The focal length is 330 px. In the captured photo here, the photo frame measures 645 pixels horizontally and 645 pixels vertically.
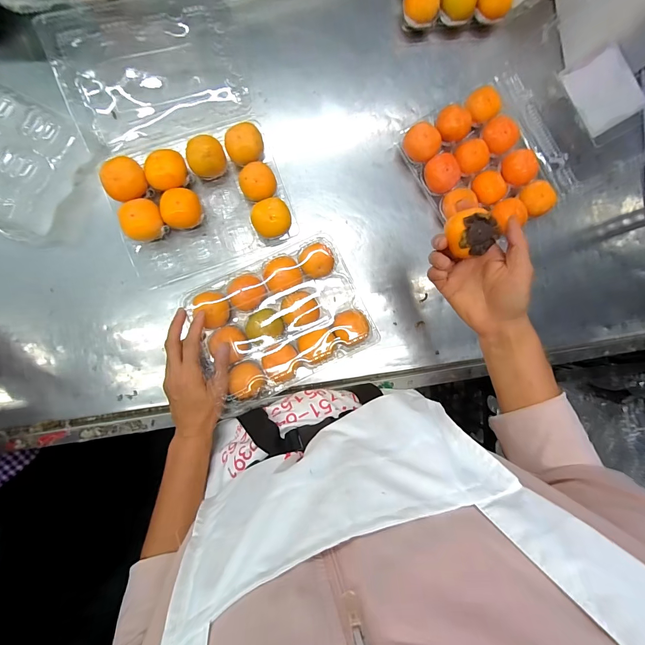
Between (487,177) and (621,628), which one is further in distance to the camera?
(487,177)

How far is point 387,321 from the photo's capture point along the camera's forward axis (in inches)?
19.83

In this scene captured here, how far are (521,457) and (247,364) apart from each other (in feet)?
1.10

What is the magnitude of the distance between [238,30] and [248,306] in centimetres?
38.3

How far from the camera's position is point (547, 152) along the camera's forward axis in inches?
18.79

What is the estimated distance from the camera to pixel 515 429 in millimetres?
357

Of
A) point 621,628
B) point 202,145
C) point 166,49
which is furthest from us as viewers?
point 166,49

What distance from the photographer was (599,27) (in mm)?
400

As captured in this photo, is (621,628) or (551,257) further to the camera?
(551,257)

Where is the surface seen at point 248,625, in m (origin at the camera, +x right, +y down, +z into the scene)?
(-0.037, 0.154, 0.174)

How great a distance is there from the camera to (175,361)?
1.352 ft

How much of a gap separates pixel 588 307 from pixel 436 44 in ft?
1.54

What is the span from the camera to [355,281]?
1.636 feet

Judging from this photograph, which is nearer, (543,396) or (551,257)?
(543,396)

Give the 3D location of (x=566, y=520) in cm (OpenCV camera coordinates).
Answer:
(13.0, 10.5, 17.8)

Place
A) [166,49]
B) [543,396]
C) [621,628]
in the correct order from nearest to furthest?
[621,628] < [543,396] < [166,49]

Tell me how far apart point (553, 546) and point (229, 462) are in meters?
0.31

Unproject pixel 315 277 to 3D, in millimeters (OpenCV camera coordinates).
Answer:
(-9, -62, 447)

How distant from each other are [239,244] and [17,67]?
0.36m

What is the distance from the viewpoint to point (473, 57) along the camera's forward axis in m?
0.49

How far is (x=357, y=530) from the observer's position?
19.6 centimetres

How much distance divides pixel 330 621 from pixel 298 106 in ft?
1.81

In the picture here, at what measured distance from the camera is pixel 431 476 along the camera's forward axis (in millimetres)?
221
